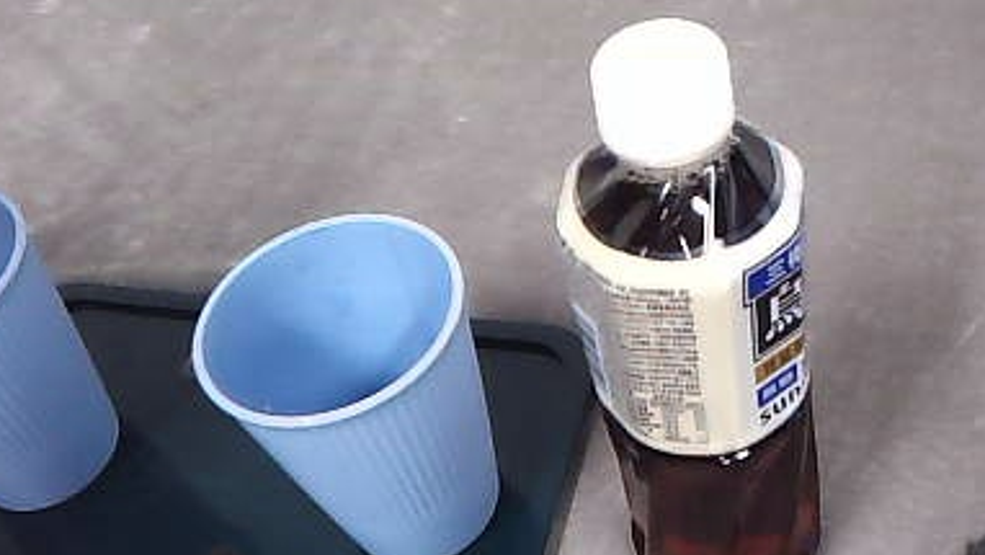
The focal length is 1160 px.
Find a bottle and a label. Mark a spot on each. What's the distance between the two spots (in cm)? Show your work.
Bottle: at (676, 223), depth ≈ 26.1 cm
Label: at (694, 344), depth ≈ 27.8 cm
Gap across the image ≈ 2.8 cm
Depth gap = 27.8 − 26.1 = 1.7 cm
Total distance = √(gap across the image² + depth gap²) = √(2.8² + 1.7²) = 3.3 cm
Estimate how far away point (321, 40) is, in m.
0.621
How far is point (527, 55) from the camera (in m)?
0.590
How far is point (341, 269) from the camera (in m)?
0.386
